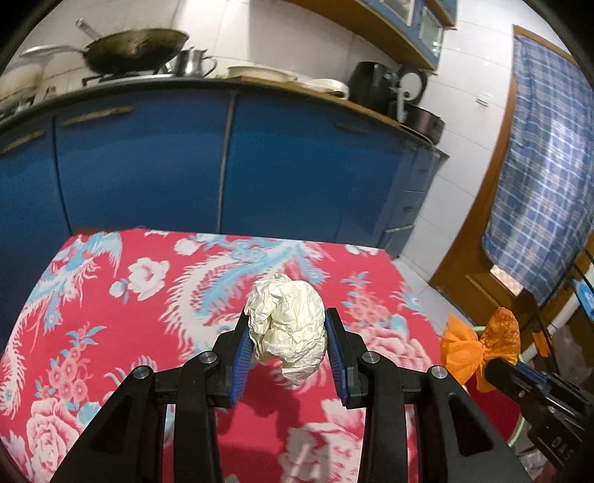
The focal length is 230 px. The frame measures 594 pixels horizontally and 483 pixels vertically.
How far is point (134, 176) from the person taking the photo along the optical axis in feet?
1.196

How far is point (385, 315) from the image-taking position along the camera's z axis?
10.74 inches

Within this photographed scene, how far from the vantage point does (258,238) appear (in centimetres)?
35.2

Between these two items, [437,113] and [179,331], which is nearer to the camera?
[179,331]

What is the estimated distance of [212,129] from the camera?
1.329 ft

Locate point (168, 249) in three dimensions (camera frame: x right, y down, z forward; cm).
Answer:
(-17.4, -0.7, 29.1)

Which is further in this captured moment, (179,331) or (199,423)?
(179,331)

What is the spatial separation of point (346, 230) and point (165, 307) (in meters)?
0.799

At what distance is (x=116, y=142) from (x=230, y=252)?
12.68 inches

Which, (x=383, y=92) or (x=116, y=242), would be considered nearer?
(x=116, y=242)

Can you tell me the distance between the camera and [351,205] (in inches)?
32.55

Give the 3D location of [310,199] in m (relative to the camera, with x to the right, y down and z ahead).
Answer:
(0.058, -0.168, 0.694)

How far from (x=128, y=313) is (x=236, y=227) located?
1.408 ft

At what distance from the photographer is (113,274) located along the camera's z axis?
0.754 feet

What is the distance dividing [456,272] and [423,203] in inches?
19.14

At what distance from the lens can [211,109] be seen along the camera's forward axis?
37.5 centimetres

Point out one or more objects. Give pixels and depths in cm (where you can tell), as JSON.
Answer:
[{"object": "blue checked cloth", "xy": [549, 156]}, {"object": "orange wrapper", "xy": [479, 343], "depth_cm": 11.2}, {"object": "crumpled cream paper ball", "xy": [287, 328], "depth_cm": 9.6}, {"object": "red flowered tablecloth", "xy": [122, 308], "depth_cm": 19.9}, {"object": "wok", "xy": [137, 48]}]

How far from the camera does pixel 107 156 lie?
0.303 m
